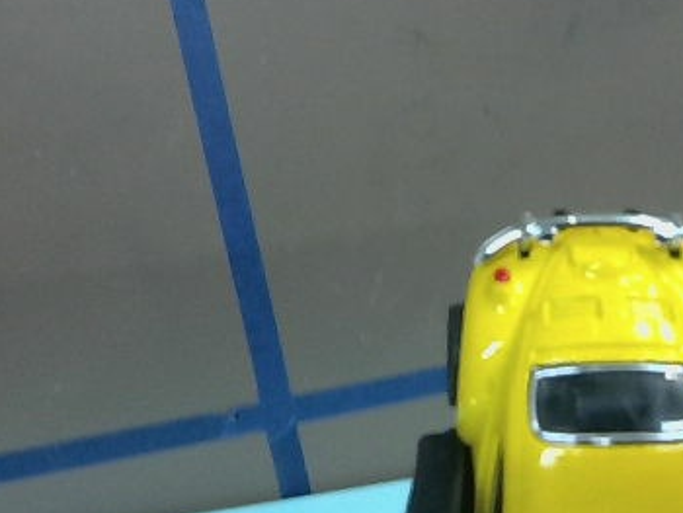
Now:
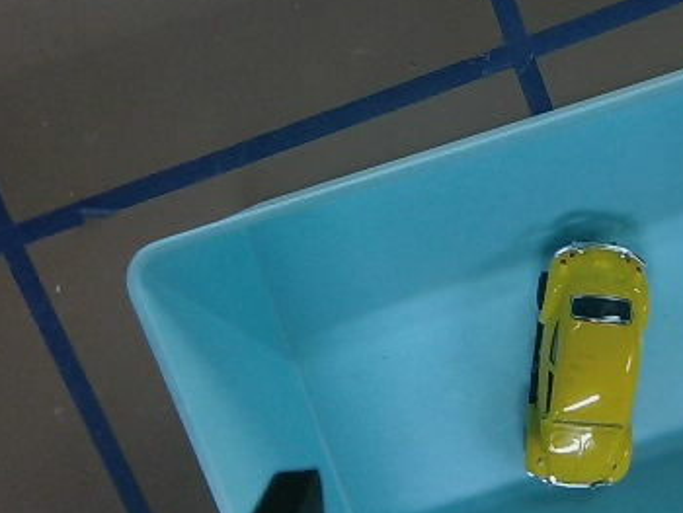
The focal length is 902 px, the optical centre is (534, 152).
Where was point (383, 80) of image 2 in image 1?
[83, 427]
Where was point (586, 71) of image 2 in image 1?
[361, 450]
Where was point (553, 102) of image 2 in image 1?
[311, 482]
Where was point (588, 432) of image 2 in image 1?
out of view
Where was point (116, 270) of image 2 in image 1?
out of view
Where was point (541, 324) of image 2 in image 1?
out of view
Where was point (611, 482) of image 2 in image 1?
out of view
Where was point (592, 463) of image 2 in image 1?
out of view
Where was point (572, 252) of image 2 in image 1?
out of view
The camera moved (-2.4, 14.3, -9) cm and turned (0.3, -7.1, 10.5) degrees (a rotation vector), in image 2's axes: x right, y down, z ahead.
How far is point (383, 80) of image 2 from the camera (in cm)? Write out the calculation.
In image 1: (83, 427)
Lens distortion: small
With the camera's turn undone = (83, 427) rotated by (-0.3, 7.1, -10.5) degrees = (268, 483)
Disparity in y = 483 - 80 = 403 px
Pixels from centre = 483 - 152 = 331 px
Depth = (focal length * move down - pixels from centre * move ahead) / disparity = (902 * 14.3 - 331 * (-9)) / 403 = (12898.6 - (-2979)) / 403 = 15877.6 / 403 = 39.4 cm
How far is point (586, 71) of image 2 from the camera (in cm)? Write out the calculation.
In image 1: (361, 450)
Lens distortion: small
With the camera's turn undone = (361, 450) rotated by (-0.3, 7.1, -10.5) degrees = (531, 468)
Disparity in y = 468 - 71 = 397 px
Pixels from centre = 468 - 152 = 316 px
Depth = (focal length * move down - pixels from centre * move ahead) / disparity = (902 * 14.3 - 316 * (-9)) / 397 = (12898.6 - (-2844)) / 397 = 15742.6 / 397 = 39.7 cm
